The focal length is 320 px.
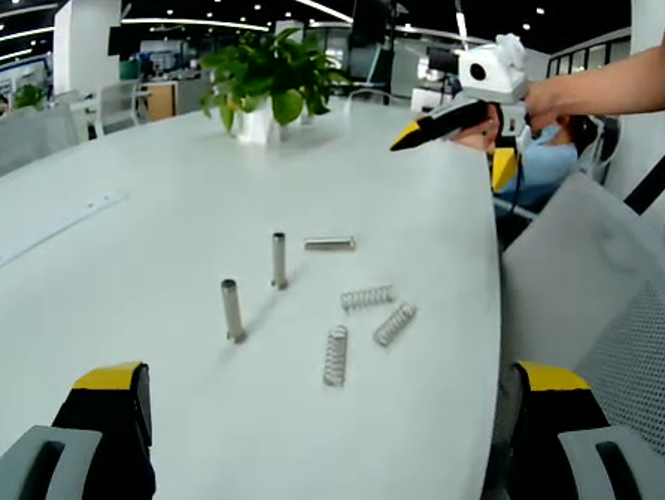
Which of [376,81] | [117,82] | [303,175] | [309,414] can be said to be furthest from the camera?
[117,82]

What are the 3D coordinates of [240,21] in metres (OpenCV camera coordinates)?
(-1.949, -4.879, 5.285)

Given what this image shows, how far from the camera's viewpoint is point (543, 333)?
25.6 cm

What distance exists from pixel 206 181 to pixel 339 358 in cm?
42.0

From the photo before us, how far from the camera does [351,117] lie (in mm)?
1241

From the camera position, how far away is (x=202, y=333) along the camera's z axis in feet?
0.810

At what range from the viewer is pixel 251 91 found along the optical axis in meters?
0.627

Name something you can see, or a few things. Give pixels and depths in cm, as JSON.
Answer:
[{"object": "pins", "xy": [231, 309], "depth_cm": 22.5}]

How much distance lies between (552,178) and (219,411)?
119.4 cm

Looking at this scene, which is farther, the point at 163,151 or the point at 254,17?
the point at 254,17

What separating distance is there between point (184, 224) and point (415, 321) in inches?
12.39

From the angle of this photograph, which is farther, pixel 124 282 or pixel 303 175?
pixel 303 175

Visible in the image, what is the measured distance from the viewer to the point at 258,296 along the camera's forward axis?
0.296 m

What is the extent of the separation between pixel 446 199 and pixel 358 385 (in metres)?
0.429

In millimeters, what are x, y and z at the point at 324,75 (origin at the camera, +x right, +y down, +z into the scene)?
(-18, -431, 698)

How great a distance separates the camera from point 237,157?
0.653 metres

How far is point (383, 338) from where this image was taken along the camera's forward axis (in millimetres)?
261

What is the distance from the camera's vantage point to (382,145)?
853 mm
